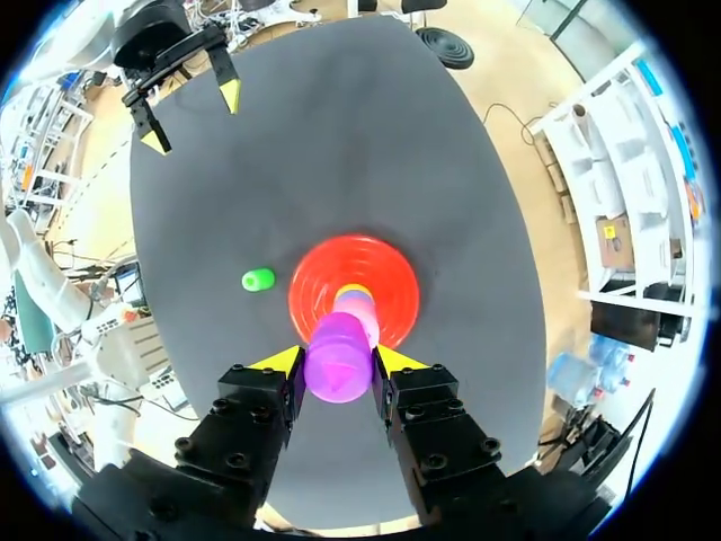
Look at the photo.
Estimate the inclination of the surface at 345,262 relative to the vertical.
87°.

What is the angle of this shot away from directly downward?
2°.

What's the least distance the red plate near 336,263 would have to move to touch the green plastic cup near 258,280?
26 mm.

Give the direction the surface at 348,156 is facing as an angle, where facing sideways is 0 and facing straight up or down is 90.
90°.

